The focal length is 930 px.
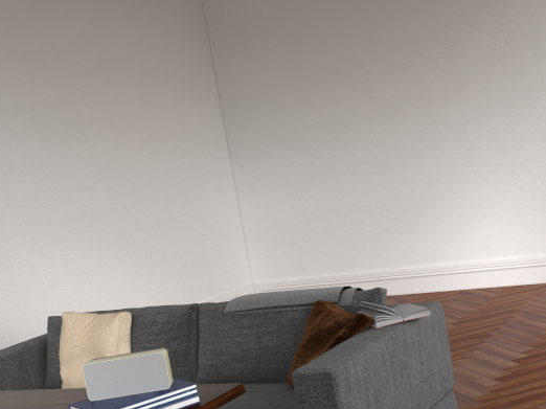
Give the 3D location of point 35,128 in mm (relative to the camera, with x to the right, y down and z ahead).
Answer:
(-1831, -583, 7294)

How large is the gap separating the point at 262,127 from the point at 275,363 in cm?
494

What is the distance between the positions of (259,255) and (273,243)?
0.72 ft

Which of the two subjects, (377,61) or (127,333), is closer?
(127,333)

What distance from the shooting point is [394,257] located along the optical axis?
8768 mm

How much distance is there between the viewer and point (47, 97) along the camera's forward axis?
293 inches

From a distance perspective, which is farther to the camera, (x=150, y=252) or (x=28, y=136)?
(x=150, y=252)

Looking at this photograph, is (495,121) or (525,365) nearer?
(525,365)

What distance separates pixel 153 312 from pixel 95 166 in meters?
2.91

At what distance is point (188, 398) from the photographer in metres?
2.96

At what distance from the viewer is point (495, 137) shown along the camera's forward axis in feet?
26.7

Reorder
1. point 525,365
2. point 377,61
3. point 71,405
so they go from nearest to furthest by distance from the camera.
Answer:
point 71,405 < point 525,365 < point 377,61

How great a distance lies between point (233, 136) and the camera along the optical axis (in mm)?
9498

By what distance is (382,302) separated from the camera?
4.47 metres

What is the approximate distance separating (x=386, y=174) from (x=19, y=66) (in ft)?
11.2

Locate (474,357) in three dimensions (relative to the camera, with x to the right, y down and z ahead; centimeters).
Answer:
(130, 99, 591)

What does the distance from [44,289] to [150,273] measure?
1278mm

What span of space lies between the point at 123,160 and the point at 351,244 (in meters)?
2.35

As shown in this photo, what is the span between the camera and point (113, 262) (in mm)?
7845

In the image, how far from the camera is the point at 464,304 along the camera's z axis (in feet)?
25.3

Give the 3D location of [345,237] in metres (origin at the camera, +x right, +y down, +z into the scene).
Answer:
(0.71, 0.33, 9.01)

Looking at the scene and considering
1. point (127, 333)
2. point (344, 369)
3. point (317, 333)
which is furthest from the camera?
point (127, 333)

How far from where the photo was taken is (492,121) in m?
8.13
